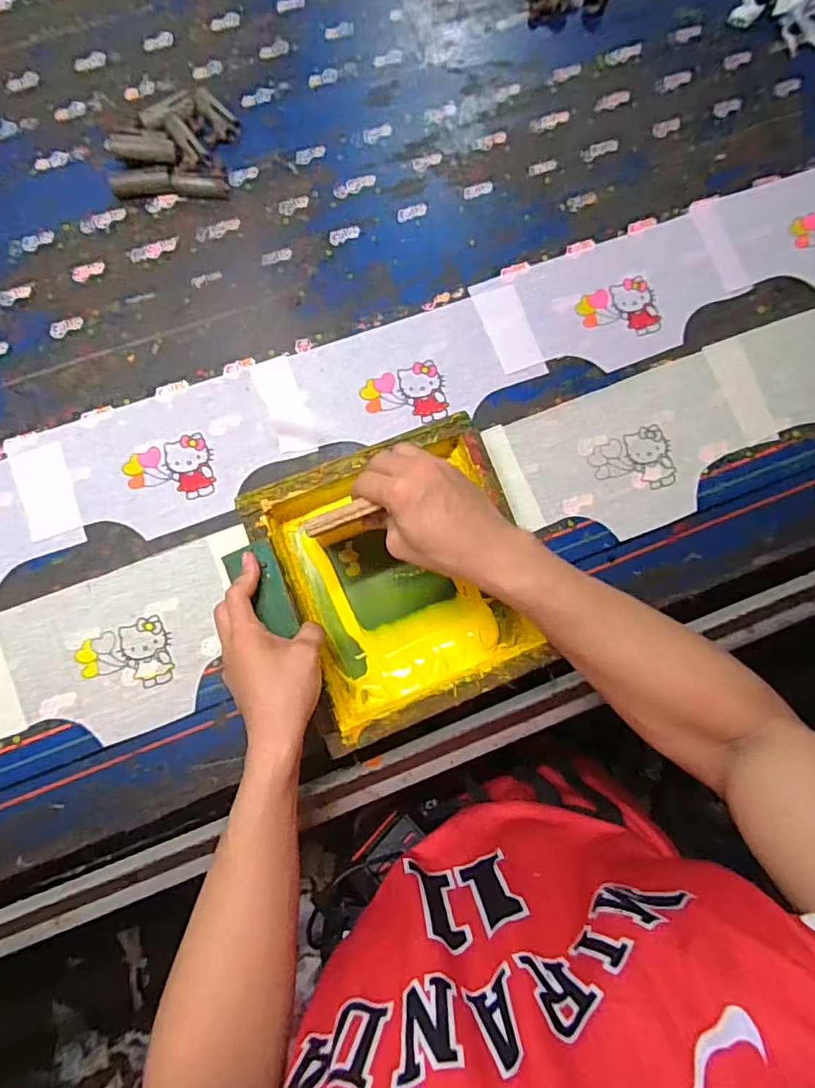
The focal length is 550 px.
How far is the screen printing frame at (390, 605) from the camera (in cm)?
51.3
